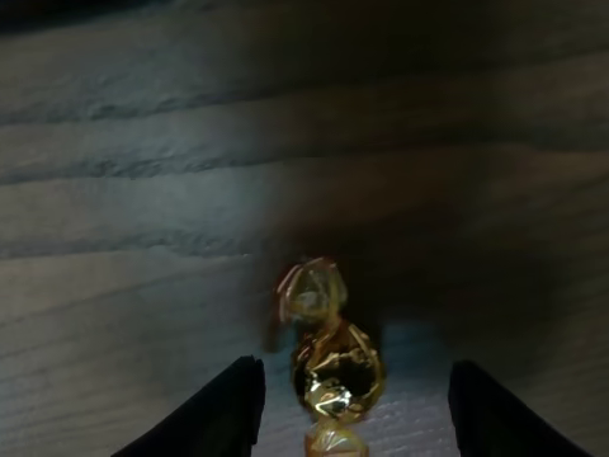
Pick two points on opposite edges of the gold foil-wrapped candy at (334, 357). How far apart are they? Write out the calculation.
Real size: about 2.0 cm
Edges: (292, 366), (374, 350)
Size in pixels = sqrt((374 - 292)^2 + (366 - 350)^2) = 84 px
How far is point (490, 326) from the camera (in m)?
0.106
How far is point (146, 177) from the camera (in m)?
0.092
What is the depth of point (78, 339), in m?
0.103
